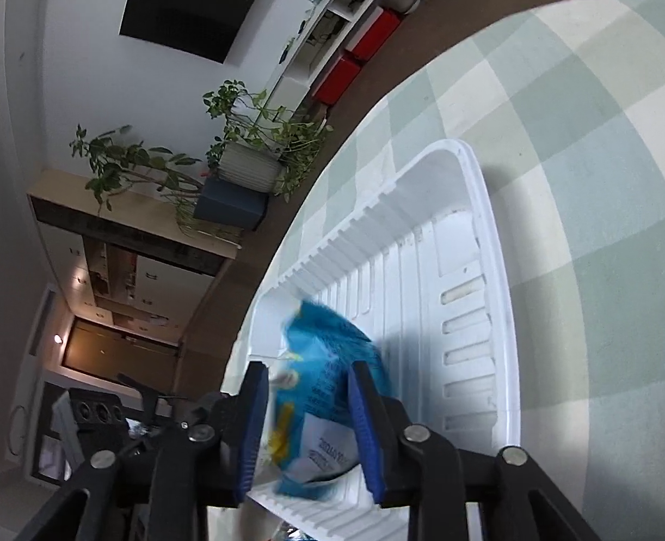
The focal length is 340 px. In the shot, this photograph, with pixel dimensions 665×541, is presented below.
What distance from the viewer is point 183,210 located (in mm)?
2815

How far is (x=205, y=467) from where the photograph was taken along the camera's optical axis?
2.57 inches

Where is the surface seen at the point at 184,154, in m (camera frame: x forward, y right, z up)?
(2.417, -1.189, 0.960)

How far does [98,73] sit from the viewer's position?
171.1cm

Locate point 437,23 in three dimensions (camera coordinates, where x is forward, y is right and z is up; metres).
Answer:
(1.193, 0.516, 1.157)

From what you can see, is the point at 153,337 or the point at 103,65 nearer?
the point at 103,65

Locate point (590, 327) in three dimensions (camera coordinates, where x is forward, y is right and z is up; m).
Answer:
(0.089, 0.090, -0.018)

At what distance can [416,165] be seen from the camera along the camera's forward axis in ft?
0.52

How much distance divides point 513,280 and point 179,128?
2725 millimetres

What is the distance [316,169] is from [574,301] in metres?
1.98

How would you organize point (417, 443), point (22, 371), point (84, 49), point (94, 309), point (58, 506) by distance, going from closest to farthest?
point (58, 506) → point (417, 443) → point (84, 49) → point (22, 371) → point (94, 309)

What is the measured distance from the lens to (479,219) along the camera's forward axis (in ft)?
0.41

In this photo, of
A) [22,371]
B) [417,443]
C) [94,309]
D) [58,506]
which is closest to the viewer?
[58,506]

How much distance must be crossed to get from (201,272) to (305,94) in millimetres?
2442

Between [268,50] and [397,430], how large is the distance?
2.33 m

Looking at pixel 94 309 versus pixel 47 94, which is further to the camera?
pixel 94 309

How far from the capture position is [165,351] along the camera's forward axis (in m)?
4.95

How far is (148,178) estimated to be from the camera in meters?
2.46

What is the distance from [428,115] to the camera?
0.22 metres

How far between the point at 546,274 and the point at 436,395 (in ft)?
0.25

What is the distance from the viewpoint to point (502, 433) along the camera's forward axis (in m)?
0.09

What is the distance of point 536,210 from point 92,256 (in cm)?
427.0
